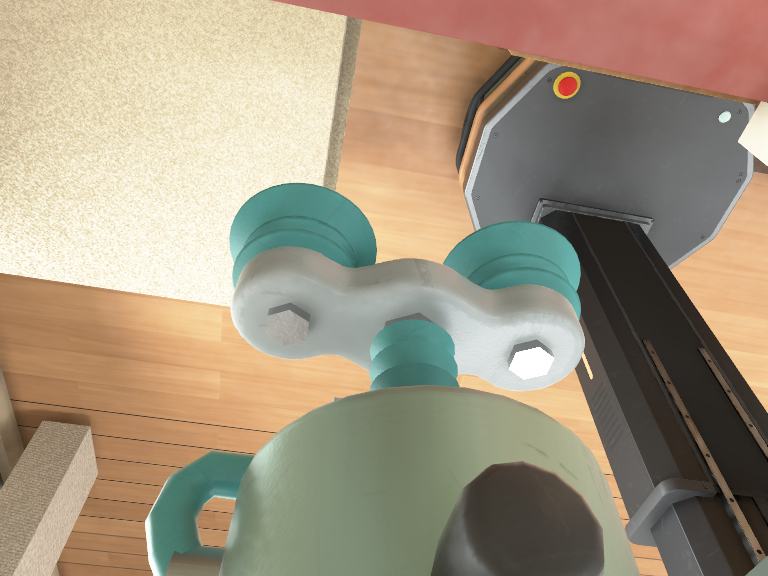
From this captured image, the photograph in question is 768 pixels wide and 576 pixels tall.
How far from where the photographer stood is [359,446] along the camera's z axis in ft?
0.206

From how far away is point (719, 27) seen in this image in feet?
1.527

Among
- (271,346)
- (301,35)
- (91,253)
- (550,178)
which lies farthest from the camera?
(550,178)

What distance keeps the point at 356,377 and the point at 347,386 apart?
0.051 metres

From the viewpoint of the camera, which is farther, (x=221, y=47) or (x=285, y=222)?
(x=221, y=47)

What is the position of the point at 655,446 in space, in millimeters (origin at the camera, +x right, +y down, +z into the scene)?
(331, 194, 711)

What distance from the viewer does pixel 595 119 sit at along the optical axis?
1078 millimetres

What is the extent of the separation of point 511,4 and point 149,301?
1453 millimetres

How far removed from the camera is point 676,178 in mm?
1148

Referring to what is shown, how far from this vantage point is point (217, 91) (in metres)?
0.785

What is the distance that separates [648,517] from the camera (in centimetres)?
68.2

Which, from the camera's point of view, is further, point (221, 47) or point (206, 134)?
point (206, 134)

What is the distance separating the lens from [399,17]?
46.2cm

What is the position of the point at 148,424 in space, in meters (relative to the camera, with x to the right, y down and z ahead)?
(-0.800, 0.464, 1.979)

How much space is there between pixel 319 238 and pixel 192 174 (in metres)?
0.808

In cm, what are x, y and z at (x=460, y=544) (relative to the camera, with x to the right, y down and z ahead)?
(0.6, 2.0, 4.5)

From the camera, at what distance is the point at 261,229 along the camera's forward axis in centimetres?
11.9

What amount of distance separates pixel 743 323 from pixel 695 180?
2.526 ft

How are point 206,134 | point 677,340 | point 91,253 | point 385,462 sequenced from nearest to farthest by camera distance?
point 385,462, point 206,134, point 677,340, point 91,253

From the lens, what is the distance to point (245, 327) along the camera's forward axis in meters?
0.112

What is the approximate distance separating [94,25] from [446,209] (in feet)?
3.019

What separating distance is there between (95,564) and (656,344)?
2602 millimetres

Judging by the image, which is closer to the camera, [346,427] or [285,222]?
[346,427]
